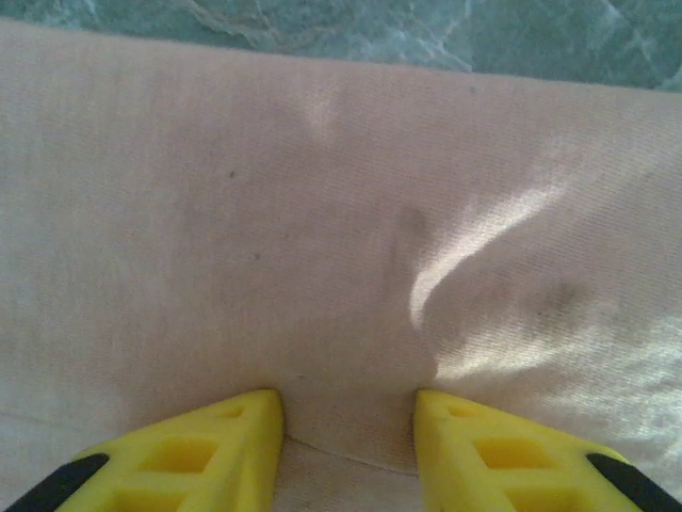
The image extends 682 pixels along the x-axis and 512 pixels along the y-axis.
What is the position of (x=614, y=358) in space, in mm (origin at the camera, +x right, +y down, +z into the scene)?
(61, 24, 93)

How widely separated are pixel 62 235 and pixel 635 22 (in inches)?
4.83

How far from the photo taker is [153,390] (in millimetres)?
93

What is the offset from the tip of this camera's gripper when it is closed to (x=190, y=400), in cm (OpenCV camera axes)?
(-3.6, -0.2, 0.1)

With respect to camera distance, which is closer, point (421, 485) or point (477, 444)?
point (477, 444)

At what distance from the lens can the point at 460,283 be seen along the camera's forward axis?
90mm

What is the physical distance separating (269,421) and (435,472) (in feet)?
0.107

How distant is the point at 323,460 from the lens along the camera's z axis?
0.097 metres

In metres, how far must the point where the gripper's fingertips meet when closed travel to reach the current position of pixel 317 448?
0.013

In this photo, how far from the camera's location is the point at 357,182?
85 millimetres

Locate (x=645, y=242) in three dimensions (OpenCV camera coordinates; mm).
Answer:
(65, -2, 89)

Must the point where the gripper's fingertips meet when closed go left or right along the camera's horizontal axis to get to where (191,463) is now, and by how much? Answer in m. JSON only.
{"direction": "left", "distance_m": 0.027}

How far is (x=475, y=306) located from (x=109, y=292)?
0.079 meters

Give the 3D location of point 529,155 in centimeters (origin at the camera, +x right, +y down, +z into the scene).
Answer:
(3.8, -2.0, 8.5)

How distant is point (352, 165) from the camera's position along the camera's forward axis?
0.085 meters

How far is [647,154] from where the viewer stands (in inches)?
3.36

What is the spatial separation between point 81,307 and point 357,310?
0.060 meters

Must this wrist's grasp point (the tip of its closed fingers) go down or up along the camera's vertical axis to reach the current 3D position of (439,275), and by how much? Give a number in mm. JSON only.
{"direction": "up", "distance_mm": 30}

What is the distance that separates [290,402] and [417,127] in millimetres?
66

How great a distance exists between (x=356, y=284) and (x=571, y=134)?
54mm

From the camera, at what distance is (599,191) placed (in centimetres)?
8.7

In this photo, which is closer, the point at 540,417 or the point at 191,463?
the point at 191,463

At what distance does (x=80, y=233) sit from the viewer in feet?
0.282

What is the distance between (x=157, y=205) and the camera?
0.085m
